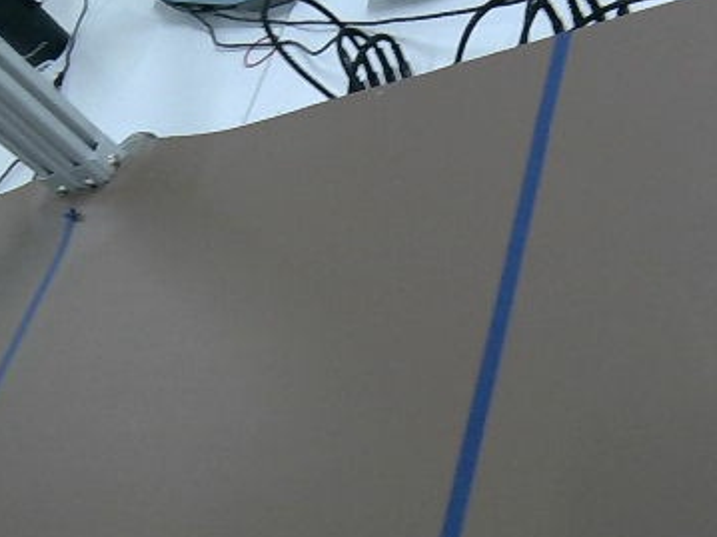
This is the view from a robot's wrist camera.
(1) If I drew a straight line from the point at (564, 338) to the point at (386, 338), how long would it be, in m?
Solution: around 0.097 m
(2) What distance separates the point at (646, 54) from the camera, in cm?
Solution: around 49.0 cm
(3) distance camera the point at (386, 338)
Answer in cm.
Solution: around 46.8 cm
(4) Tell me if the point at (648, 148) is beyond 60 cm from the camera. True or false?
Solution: false
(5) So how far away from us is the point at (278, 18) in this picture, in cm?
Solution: around 92.1 cm
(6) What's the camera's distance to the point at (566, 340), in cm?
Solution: around 41.1 cm
